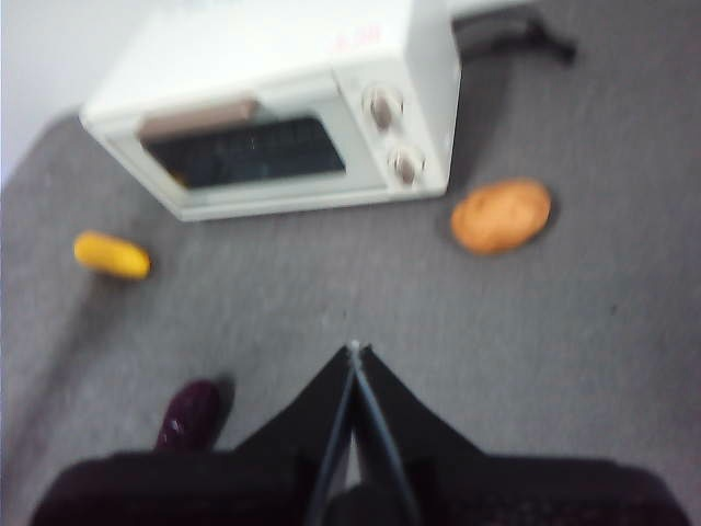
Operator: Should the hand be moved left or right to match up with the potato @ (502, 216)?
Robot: Right
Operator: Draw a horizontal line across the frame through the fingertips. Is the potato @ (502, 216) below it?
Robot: No
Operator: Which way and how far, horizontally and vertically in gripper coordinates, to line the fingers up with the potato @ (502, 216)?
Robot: 0.131 meters to the right and 0.052 meters down
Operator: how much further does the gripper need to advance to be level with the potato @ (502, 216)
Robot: Around 0.320 meters
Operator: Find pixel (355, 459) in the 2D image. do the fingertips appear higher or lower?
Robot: Higher
